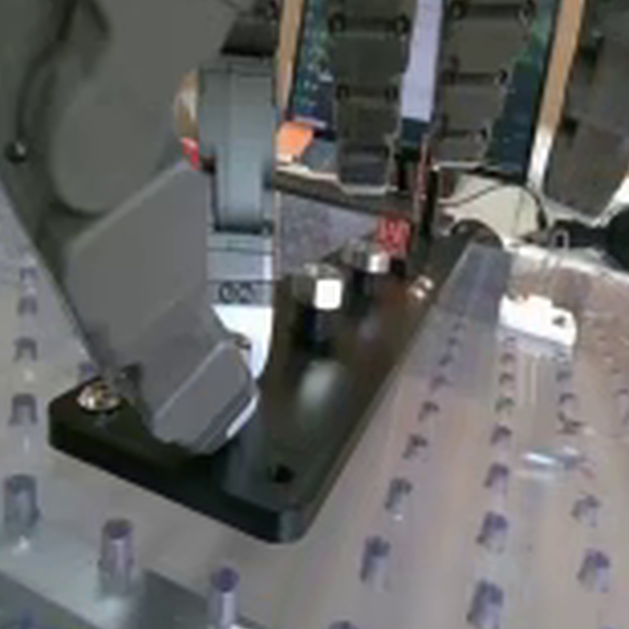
- depth to pixel column 351, row 318: 0.232 meters.
- lens-to-hex nuts @ column 318, row 290 distance: 0.200 meters.
- dist pixel column 91, row 533 to pixel column 472, row 330: 0.201 meters.
- distance from camera to pixel column 375, row 586: 0.111 meters.
- pixel column 472, row 330 distance from viewpoint: 0.270 meters.
